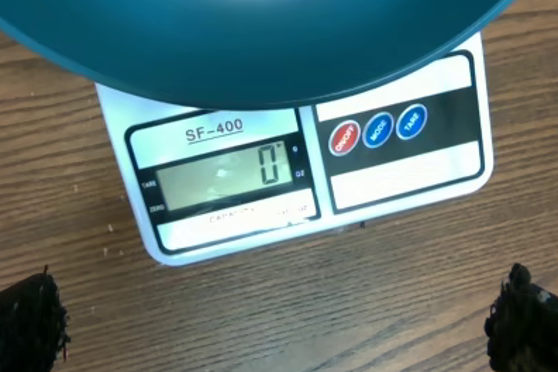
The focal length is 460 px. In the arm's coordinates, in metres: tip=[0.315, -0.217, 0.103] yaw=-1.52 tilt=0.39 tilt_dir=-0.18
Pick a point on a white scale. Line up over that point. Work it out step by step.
White scale: at (247, 179)
Going straight down, the gripper lands at: (264, 205)
Offset right in the image ~ -0.007 m
Offset up in the image ~ 0.010 m
Image right, in the arm's axes = (cos(yaw), sin(yaw)) = (cos(-1.52), sin(-1.52)) = (0.051, -0.999)
Image up, in the arm's axes = (-sin(yaw), cos(yaw)) = (0.999, 0.051)
Move = offset right * image right + offset up * image up = -0.007 * (0.051, -0.999) + 0.010 * (0.999, 0.051) = (0.010, 0.008) m
New position = tip + move = (0.315, -0.217) + (0.010, 0.008) = (0.325, -0.209) m
Length of the move = sqrt(0.010**2 + 0.008**2) = 0.013 m
Lined up before the move (within 0.02 m)? 0.013 < 0.02, so yes
